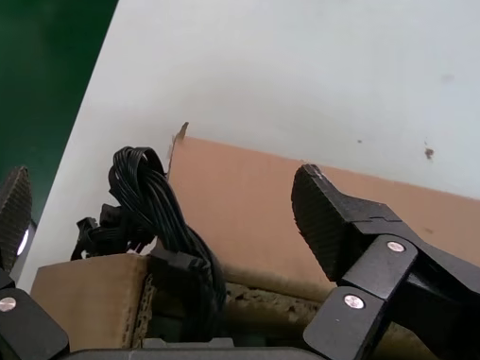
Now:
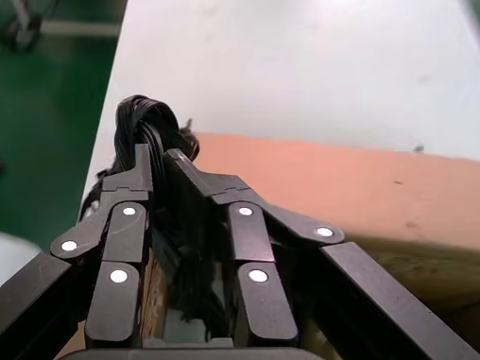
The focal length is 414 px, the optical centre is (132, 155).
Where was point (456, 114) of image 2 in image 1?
[476, 121]
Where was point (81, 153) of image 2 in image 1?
[69, 95]
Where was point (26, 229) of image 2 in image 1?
[0, 168]
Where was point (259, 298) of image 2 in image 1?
on the gripper
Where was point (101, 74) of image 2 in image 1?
[97, 13]
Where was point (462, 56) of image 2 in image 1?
out of view
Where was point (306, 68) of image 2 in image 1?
[328, 45]
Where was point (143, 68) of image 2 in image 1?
[150, 16]
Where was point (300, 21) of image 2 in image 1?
out of view
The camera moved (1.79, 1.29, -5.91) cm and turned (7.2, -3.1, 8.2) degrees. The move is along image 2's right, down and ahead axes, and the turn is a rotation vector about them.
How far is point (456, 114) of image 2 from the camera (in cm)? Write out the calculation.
In image 1: (476, 121)
Lens distortion: too large to triangulate
Estimated depth ≈ 58.3 cm
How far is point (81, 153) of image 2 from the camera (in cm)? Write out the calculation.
In image 1: (69, 95)
Lens distortion: small
Without the rotation = (69, 95) rotated by (-7.2, 3.1, -8.2) degrees = (88, 155)
Shift in x = 88 - 81 = 7 px, too small to triangulate
Estimated depth ≈ 159.3 cm
